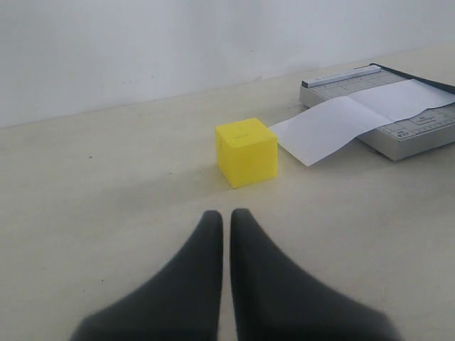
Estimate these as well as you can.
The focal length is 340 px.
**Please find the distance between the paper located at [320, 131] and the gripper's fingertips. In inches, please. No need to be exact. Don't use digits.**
fifteen inches

